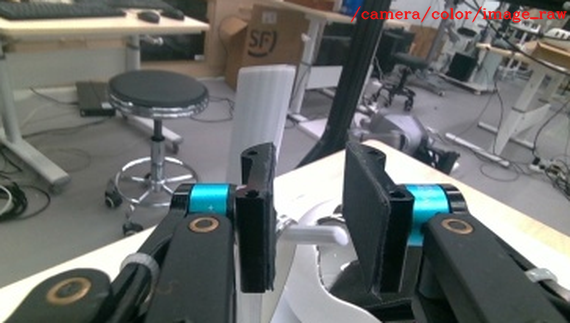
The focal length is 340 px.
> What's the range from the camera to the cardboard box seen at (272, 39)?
2.47 meters
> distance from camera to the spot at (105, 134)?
1.74 meters
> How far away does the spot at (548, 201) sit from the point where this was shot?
2.10 meters
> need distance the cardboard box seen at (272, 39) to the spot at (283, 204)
2.20 meters
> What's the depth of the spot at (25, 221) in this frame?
1.15 meters
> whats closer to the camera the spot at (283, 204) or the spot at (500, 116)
the spot at (283, 204)
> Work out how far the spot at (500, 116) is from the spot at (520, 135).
0.61 meters
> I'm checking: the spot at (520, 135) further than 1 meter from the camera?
yes
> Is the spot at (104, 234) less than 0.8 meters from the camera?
no
